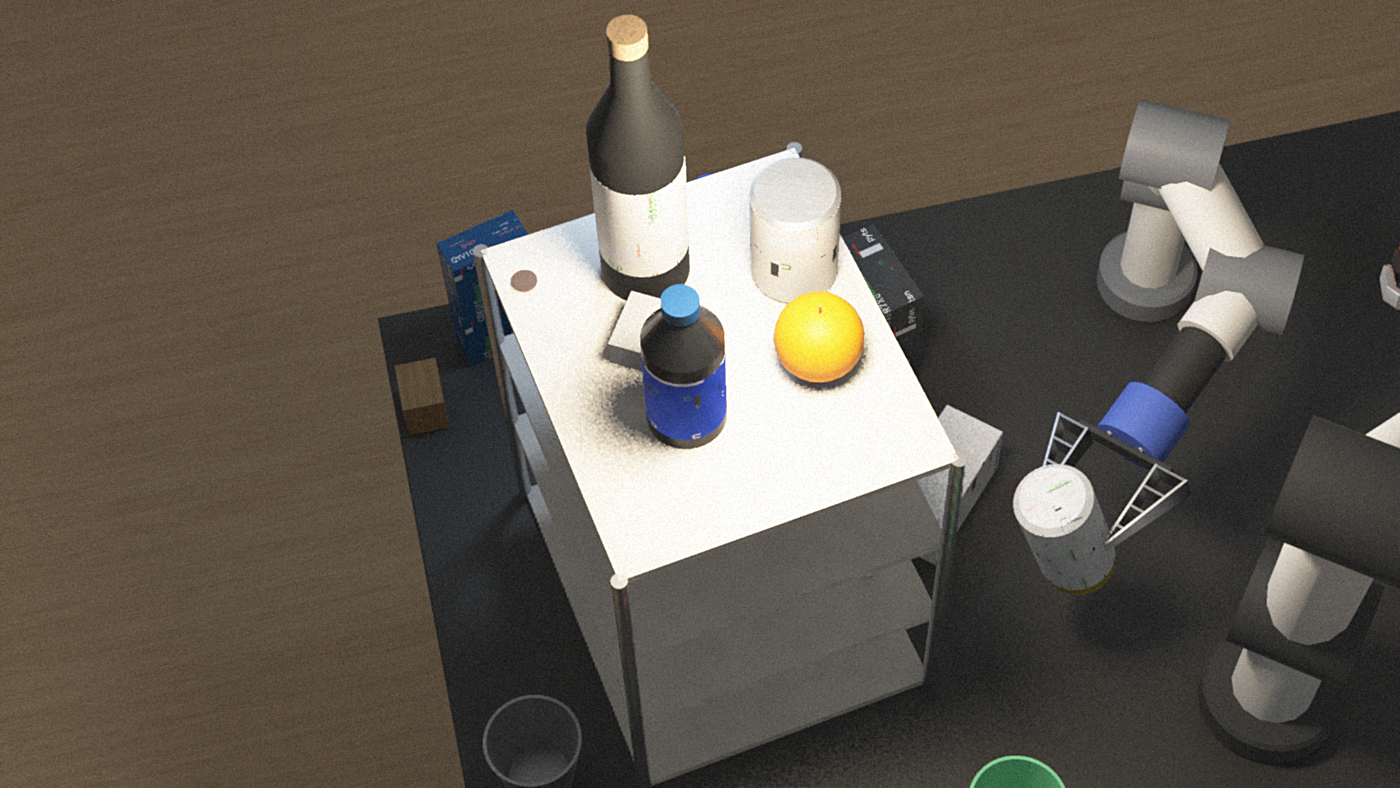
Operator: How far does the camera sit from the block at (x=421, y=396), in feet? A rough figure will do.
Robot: I'd say 8 ft.
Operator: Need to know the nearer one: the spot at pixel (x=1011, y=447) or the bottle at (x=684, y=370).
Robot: The bottle at (x=684, y=370) is in front.
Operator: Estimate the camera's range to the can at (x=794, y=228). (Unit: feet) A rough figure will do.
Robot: It's 6 ft away.
